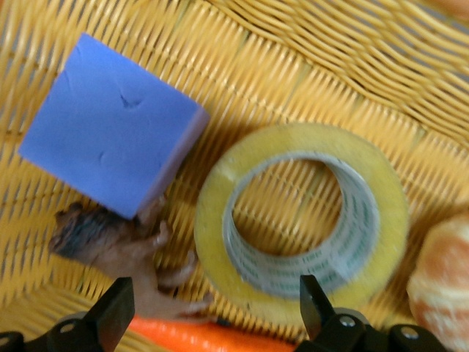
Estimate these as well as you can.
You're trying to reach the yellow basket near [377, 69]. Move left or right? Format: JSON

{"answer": "right"}

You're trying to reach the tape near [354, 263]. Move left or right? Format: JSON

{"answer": "right"}

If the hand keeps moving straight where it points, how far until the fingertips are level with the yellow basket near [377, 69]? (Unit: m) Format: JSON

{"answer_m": 0.007}

